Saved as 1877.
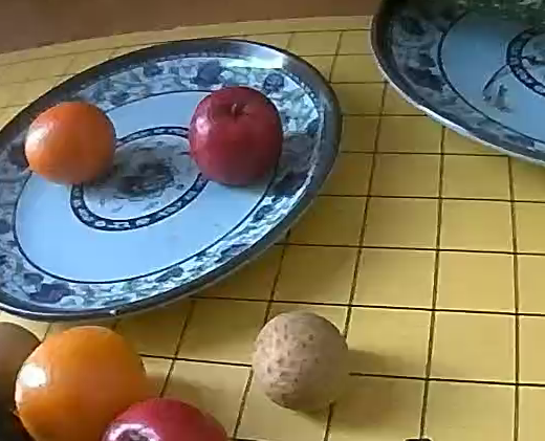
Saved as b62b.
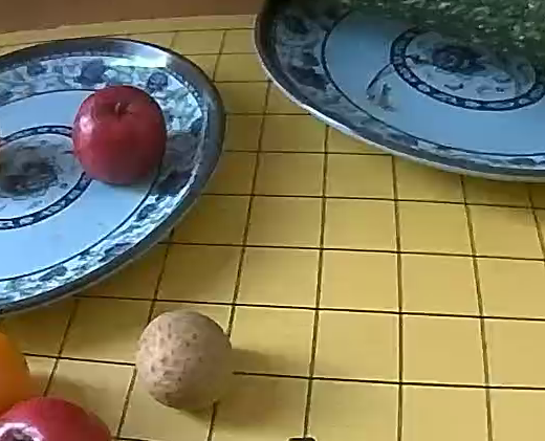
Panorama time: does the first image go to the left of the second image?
yes
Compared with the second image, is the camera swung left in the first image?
yes
